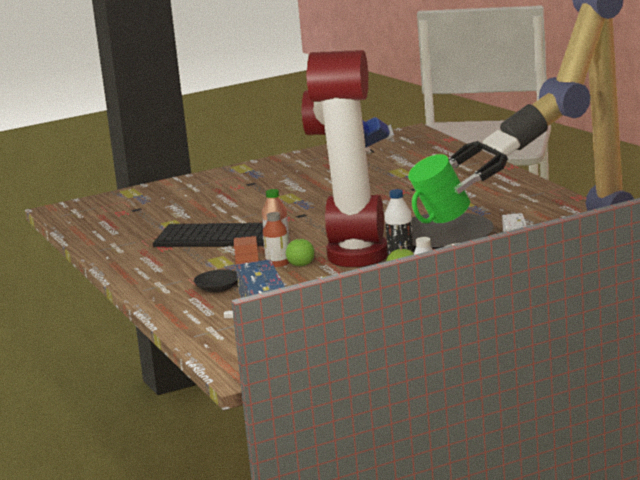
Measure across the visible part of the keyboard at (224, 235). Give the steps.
Actual size ≈ 25.4 cm
Edge pixels: (160, 235), (262, 235)
Size in pixels = 262 − 160 = 102 px
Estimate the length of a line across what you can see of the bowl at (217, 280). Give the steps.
Actual size ≈ 9.1 cm
Edge pixels: (195, 283), (236, 278)
Size in pixels = √((236 − 195)² + (283 − 278)²) = 41 px
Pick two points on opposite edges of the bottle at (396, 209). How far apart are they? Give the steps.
Actual size ≈ 12.5 cm
Edge pixels: (395, 189), (400, 245)
Size in pixels = √((400 − 395)² + (245 − 189)²) = 56 px
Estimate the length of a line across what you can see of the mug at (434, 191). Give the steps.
Actual size ≈ 13.2 cm
Edge pixels: (420, 162), (449, 220)
Size in pixels = √((449 − 420)² + (220 − 162)²) = 65 px
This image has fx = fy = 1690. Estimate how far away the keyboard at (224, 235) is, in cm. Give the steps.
Distance from the camera = focal length × actual size ÷ size in pixels = 1690 × 25.4 ÷ 102 = 420.8 cm
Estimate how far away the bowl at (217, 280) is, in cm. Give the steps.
Distance from the camera = focal length × actual size ÷ size in pixels = 1690 × 9.1 ÷ 41 = 375.1 cm
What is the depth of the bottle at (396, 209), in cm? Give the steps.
Distance from the camera = focal length × actual size ÷ size in pixels = 1690 × 12.5 ÷ 56 = 377.2 cm
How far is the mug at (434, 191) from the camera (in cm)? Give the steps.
Distance from the camera = focal length × actual size ÷ size in pixels = 1690 × 13.2 ÷ 65 = 343.2 cm
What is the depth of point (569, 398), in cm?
335.5
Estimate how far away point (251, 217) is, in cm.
417.4
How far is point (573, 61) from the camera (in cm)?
346.5
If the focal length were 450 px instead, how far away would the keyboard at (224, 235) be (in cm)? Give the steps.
Distance from the camera = focal length × actual size ÷ size in pixels = 450 × 25.4 ÷ 102 = 112.1 cm
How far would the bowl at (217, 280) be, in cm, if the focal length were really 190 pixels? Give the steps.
Distance from the camera = focal length × actual size ÷ size in pixels = 190 × 9.1 ÷ 41 = 42.2 cm
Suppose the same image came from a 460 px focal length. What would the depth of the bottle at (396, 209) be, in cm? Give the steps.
Distance from the camera = focal length × actual size ÷ size in pixels = 460 × 12.5 ÷ 56 = 102.7 cm
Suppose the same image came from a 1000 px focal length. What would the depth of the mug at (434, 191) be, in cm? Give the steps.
Distance from the camera = focal length × actual size ÷ size in pixels = 1000 × 13.2 ÷ 65 = 203.1 cm
